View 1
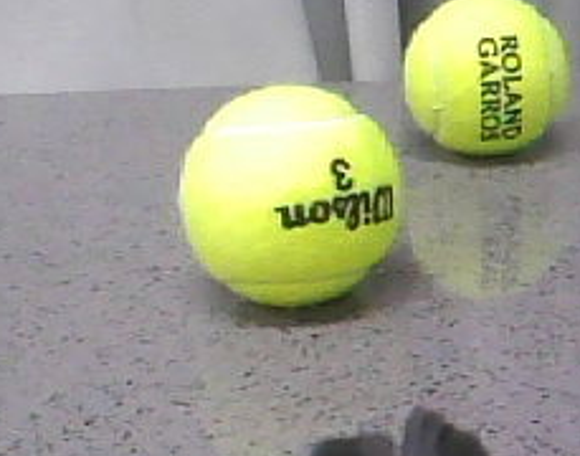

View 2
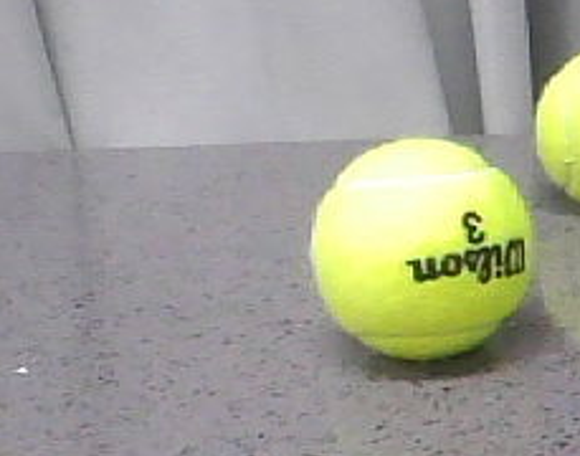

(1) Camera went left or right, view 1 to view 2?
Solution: left
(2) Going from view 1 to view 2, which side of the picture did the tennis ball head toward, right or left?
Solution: right
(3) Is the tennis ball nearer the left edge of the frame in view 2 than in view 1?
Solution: no
